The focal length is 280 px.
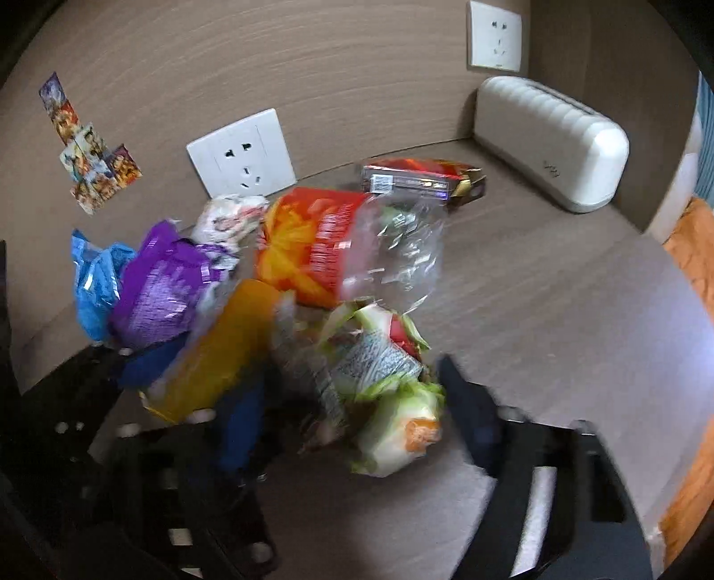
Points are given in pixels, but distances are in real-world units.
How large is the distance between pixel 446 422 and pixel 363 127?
0.868 ft

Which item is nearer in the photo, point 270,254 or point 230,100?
point 270,254

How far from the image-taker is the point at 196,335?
124 millimetres

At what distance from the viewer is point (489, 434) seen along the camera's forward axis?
0.068 m

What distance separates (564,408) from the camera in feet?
0.364

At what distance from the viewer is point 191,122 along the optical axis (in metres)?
0.172

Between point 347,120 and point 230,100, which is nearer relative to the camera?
point 230,100

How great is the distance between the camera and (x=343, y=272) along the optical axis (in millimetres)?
141

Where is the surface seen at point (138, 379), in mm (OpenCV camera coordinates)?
(-115, 46, 105)

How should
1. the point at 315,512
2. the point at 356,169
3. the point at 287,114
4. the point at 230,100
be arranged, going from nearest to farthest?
the point at 315,512
the point at 230,100
the point at 287,114
the point at 356,169

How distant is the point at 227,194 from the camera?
0.764 ft

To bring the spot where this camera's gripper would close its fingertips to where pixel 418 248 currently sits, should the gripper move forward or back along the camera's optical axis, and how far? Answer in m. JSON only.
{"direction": "forward", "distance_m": 0.020}

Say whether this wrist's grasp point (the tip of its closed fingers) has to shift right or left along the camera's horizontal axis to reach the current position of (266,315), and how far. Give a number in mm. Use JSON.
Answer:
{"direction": "left", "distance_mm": 47}

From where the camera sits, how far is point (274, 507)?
0.104 m

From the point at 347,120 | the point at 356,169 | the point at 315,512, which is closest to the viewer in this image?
the point at 315,512

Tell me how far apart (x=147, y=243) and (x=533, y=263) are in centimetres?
26.5

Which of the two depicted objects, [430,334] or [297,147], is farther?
[297,147]

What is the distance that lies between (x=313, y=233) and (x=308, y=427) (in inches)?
3.77

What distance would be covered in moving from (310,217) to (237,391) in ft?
0.321

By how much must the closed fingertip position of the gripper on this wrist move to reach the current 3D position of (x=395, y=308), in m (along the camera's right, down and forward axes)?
(0.023, -0.027, 0.033)

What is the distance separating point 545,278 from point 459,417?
0.450ft

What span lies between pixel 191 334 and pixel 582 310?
0.812 feet

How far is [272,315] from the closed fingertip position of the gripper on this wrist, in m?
0.050

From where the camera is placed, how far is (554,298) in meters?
0.152

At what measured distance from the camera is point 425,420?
0.089 meters

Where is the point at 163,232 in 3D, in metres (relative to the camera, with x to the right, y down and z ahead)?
(-0.122, -0.038, 0.139)

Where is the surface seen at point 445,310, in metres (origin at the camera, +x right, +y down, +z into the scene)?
(0.054, 0.010, 0.160)
